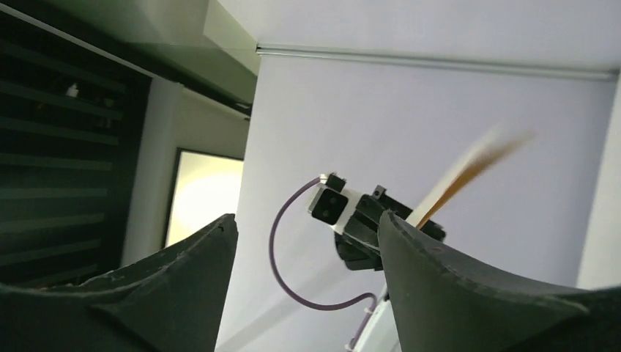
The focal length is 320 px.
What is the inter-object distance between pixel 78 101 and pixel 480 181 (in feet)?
6.386

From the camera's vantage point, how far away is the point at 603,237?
648 mm

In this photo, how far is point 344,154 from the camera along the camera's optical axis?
0.942m

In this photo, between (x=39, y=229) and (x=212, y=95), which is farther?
(x=212, y=95)

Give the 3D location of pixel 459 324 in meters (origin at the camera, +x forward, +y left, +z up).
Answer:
(0.066, -0.032, -0.031)

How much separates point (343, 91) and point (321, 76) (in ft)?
0.292

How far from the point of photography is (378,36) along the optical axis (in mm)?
803

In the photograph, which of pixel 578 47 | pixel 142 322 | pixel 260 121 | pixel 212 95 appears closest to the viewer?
pixel 142 322

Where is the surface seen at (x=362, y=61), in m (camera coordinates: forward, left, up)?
(0.932, -0.156, 0.349)

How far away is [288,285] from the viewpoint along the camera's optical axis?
0.977 metres

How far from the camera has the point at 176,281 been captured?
0.252 ft

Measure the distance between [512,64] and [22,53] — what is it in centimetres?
191.4

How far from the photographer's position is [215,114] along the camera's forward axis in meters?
2.881

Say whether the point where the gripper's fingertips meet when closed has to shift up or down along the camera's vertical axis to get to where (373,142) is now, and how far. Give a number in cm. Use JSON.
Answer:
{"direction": "up", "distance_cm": 12.2}

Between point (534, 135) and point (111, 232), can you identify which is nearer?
point (534, 135)

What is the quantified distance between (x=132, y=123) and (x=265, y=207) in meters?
1.499

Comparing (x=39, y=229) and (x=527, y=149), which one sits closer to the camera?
(x=527, y=149)

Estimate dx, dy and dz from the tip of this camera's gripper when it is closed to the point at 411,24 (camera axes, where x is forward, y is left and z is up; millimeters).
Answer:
(566, -235, 371)

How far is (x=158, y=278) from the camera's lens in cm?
7.1

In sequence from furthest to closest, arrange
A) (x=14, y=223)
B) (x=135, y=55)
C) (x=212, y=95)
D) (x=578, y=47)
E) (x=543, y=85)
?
(x=212, y=95) → (x=135, y=55) → (x=14, y=223) → (x=543, y=85) → (x=578, y=47)

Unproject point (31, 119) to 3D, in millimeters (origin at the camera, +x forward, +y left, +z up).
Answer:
(1486, 1331, 283)

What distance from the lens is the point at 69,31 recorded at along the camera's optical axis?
1.372m

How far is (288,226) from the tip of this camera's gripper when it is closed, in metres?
0.849

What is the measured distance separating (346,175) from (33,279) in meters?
1.799

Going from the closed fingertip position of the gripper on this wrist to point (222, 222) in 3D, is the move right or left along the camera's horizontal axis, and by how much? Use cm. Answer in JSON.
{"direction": "left", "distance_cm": 3.2}

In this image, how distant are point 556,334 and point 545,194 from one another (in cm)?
91.6

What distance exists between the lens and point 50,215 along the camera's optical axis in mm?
1657
